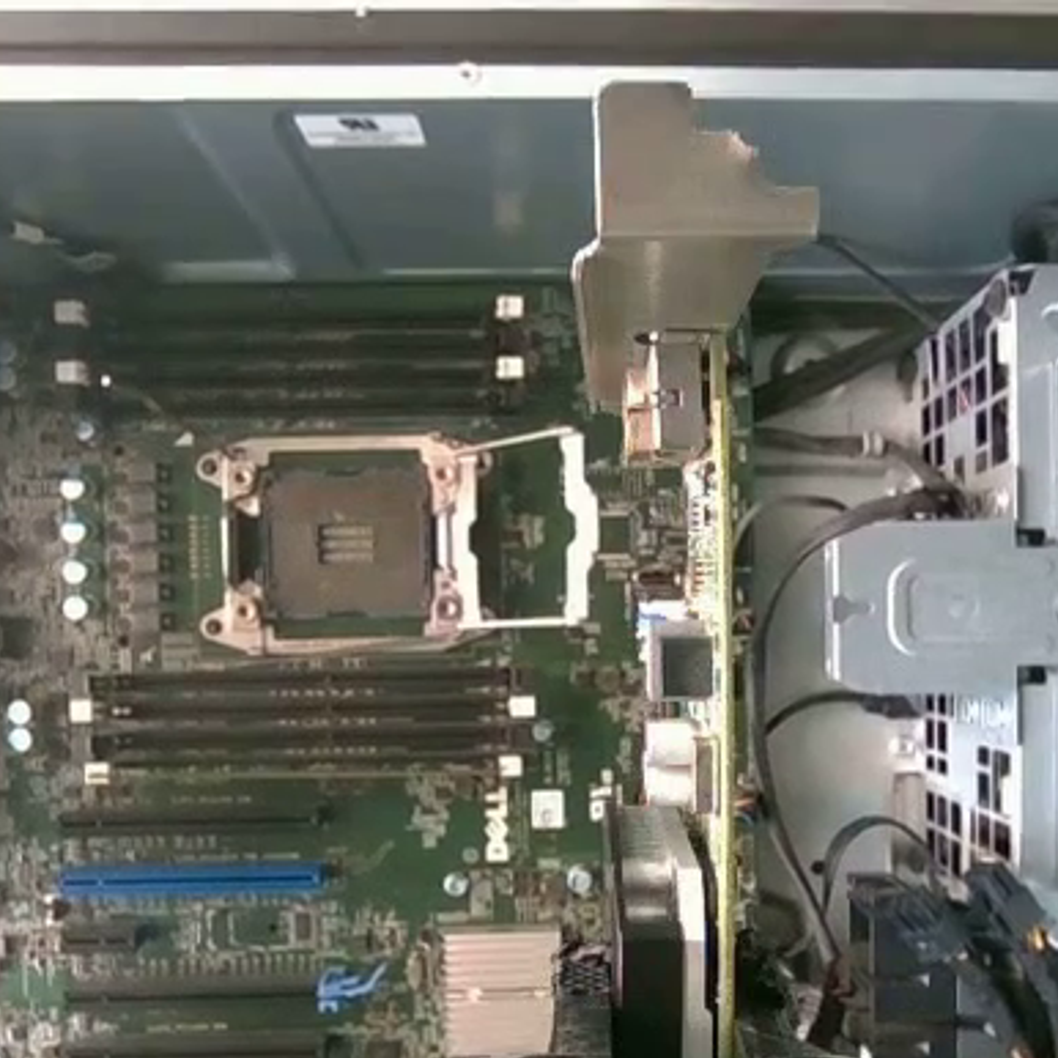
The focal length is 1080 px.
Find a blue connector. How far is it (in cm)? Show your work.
Position in the image: (83, 878)
Opposite edges: (58, 879), (322, 879)
Apparent span = 322 - 58 = 264 px
Actual span ≈ 9.2 cm
Depth = focal length * actual span / apparent span = 1080 * 9.2 / 264 = 37.6 cm
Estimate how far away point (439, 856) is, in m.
0.382
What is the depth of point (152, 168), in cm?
28.5
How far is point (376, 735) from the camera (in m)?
0.378
